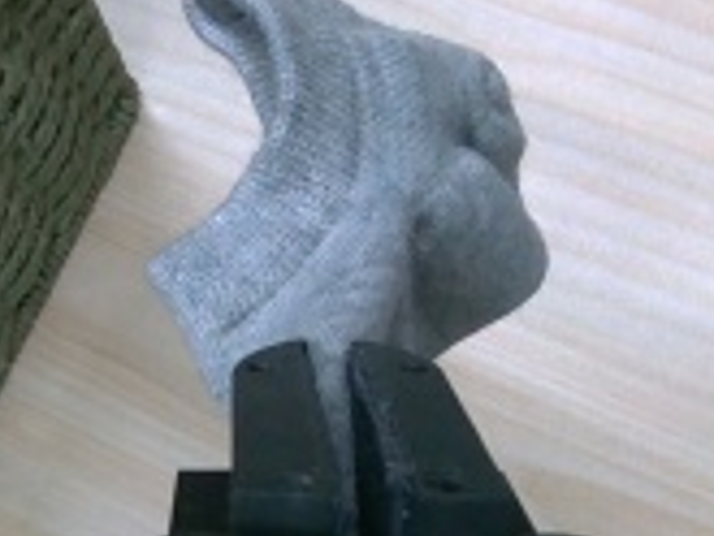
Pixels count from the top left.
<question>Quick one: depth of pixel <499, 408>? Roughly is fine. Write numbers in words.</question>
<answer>twenty-four centimetres</answer>
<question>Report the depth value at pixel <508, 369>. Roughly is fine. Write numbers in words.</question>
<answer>twenty-four centimetres</answer>
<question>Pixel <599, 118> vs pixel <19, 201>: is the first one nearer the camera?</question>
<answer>nope</answer>
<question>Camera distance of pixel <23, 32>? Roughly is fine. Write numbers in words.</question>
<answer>nineteen centimetres</answer>
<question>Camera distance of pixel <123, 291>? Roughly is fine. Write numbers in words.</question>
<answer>twenty-five centimetres</answer>
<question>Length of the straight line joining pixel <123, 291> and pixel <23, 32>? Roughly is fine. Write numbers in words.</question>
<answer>eight centimetres</answer>
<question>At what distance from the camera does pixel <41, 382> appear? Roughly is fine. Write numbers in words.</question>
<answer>twenty-four centimetres</answer>
